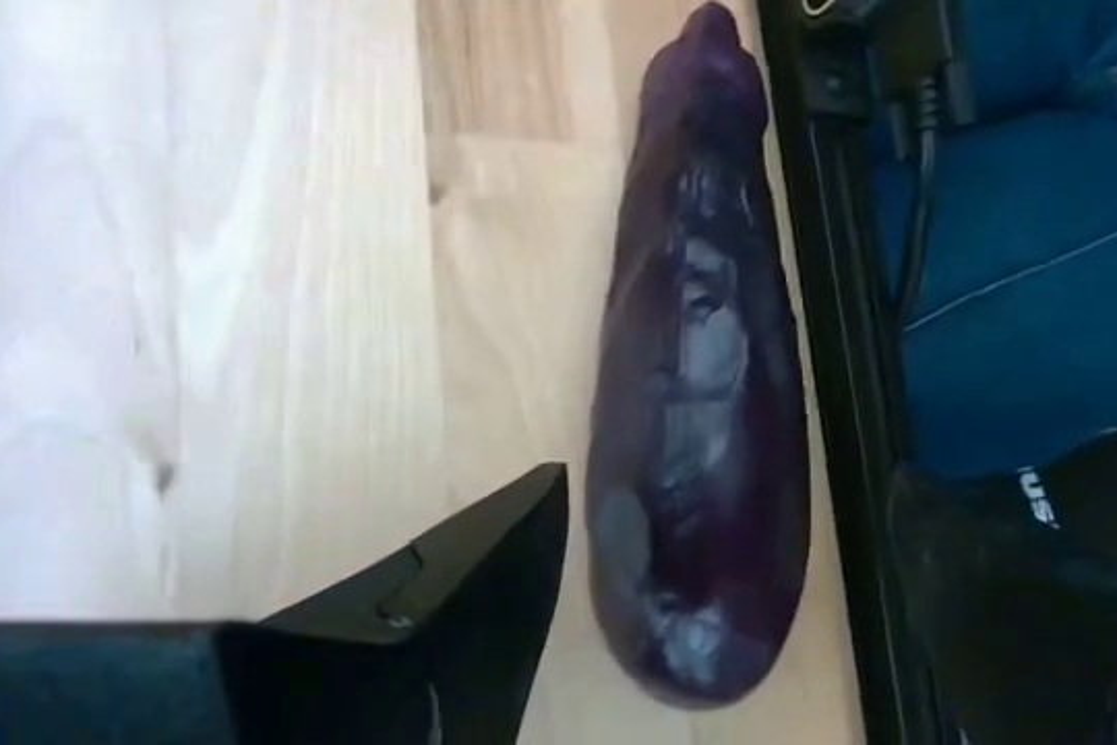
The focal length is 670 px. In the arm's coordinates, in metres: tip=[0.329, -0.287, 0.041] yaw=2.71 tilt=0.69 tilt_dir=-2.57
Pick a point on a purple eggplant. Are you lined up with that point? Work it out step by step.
Purple eggplant: at (700, 394)
Going straight down, the gripper lands at: (675, 500)
Offset right in the picture ≈ 0.004 m
Offset up in the picture ≈ 0.020 m
Picture right, in the arm's axes = (cos(yaw), sin(yaw)) = (cos(2.71), sin(2.71)) = (-0.908, 0.418)
Picture up, in the arm's axes = (-sin(yaw), cos(yaw)) = (-0.418, -0.908)
Move = offset right × picture right + offset up × picture up = 0.004 × (-0.908, 0.418) + 0.020 × (-0.418, -0.908) = (-0.012, -0.016) m
Target = tip + move = (0.329, -0.287) + (-0.012, -0.016) = (0.317, -0.303) m
Distance to move = √((-0.012)² + (-0.016)²) = 0.02000 m
Lined up (within 0.02 m)? 0.02000 ≥ 0.02, so no
